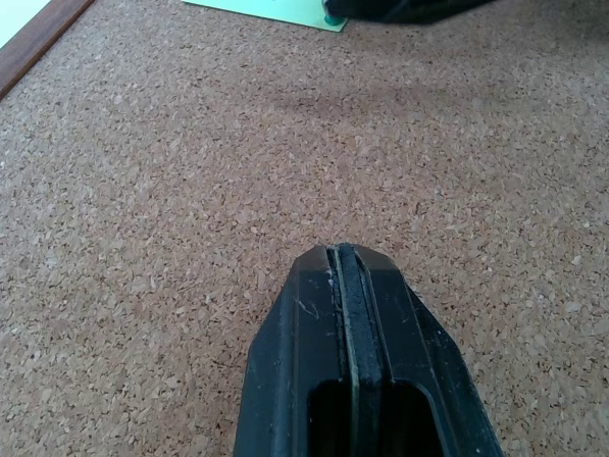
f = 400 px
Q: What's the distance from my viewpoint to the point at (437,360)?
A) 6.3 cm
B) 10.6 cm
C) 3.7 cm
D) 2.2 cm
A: A
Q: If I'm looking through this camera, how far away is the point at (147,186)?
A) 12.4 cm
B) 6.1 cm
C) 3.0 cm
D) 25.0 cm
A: A
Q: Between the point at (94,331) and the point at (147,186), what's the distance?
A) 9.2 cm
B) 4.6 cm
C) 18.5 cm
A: B
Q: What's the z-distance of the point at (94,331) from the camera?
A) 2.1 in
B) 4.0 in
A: B
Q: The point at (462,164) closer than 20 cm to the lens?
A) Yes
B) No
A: A
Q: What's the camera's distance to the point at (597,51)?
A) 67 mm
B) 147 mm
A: B
